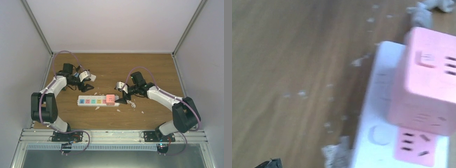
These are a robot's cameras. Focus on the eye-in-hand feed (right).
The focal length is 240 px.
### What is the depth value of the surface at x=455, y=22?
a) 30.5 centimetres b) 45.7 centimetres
a

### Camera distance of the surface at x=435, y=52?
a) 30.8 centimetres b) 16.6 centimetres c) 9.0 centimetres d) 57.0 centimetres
b

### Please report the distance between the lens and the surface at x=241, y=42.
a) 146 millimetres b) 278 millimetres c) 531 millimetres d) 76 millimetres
b

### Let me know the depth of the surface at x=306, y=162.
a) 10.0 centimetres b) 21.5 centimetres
b

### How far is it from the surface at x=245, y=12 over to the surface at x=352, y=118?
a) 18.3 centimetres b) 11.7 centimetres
a

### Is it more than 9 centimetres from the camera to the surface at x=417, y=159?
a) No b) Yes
b

